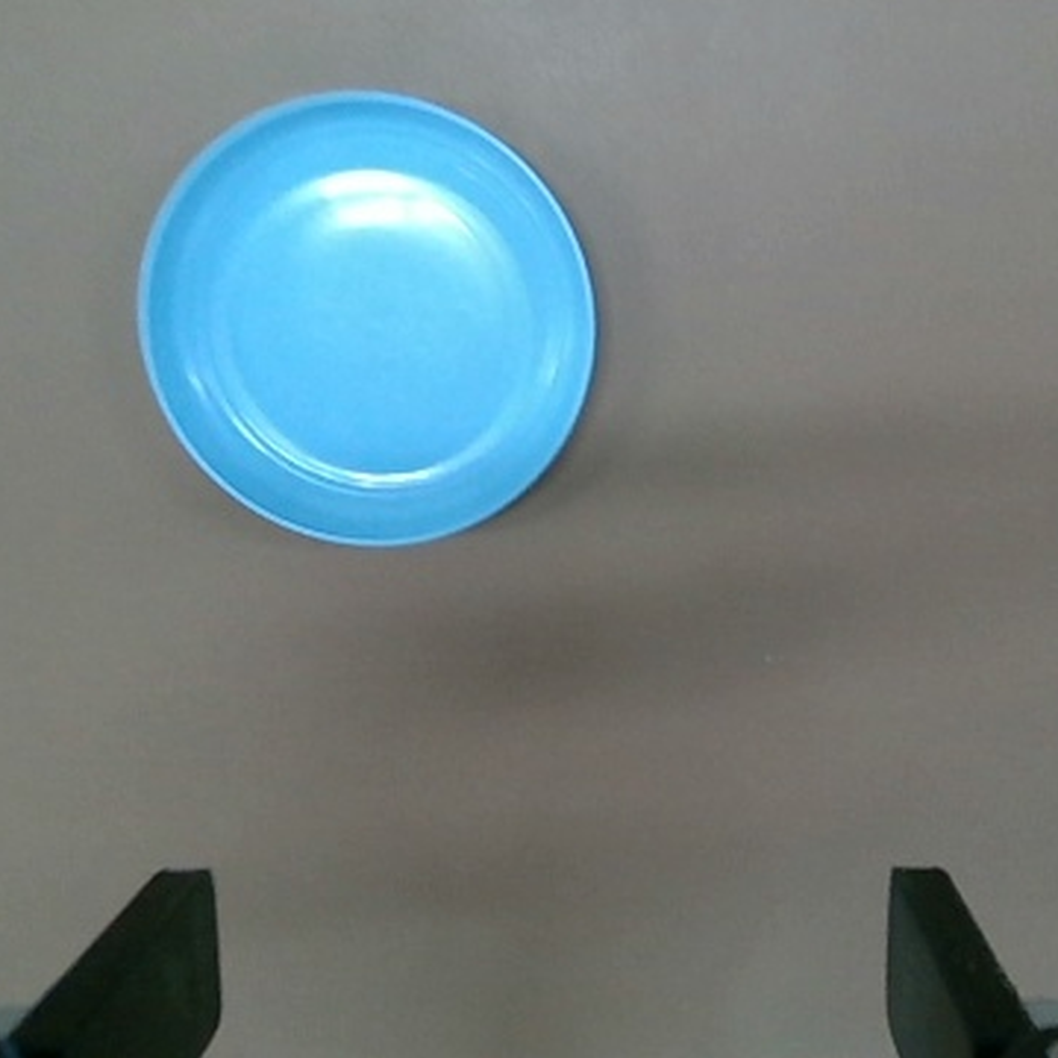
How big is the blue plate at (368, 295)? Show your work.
Actual size ≈ 19.8 cm
Edges: (202, 153), (530, 481)
Apparent size = √((530 − 202)² + (481 − 153)²) = 464 px
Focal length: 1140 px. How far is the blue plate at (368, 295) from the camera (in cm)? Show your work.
Distance = focal length × actual size ÷ apparent size = 1140 × 19.8 ÷ 464 = 48.6 cm
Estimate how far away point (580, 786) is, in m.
0.569
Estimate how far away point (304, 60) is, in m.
0.494
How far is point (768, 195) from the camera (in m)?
0.512
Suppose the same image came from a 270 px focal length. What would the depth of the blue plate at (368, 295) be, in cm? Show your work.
Distance = focal length × actual size ÷ apparent size = 270 × 19.8 ÷ 464 = 11.5 cm
